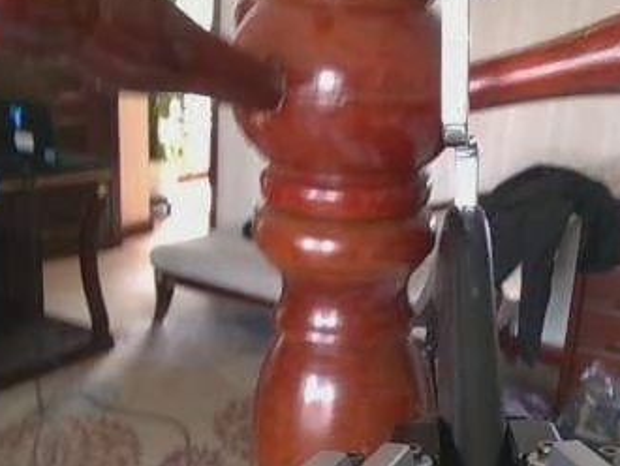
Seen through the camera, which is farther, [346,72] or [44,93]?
[44,93]

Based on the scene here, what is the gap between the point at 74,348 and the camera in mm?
3287

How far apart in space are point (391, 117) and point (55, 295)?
4033 mm

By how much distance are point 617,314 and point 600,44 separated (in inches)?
109.27

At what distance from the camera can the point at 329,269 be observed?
278 millimetres

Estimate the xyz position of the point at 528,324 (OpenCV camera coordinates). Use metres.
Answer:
(0.792, 0.330, 2.590)

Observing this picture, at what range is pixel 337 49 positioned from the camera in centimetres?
25.3

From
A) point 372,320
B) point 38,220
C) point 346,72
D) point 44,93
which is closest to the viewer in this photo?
point 346,72

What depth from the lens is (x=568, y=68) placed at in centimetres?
25.6

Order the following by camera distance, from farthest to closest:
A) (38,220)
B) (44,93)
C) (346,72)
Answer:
(44,93), (38,220), (346,72)

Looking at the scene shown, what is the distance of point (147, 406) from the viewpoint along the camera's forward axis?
291.6cm

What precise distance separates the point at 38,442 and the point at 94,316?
2.720 feet

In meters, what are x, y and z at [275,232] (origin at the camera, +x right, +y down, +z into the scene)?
(-0.012, 0.000, 0.288)

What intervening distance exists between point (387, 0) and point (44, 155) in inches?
117.75

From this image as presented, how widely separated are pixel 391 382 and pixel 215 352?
3202 millimetres

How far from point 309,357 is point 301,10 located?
0.13 m

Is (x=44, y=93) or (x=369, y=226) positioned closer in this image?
(x=369, y=226)

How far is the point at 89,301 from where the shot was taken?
11.074 feet

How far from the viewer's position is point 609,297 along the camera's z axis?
2.77m

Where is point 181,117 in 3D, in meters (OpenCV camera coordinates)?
(-0.939, -0.862, 5.823)

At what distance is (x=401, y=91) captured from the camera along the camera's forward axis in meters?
0.26

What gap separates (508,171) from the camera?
3.40 meters

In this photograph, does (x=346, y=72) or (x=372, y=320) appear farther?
(x=372, y=320)
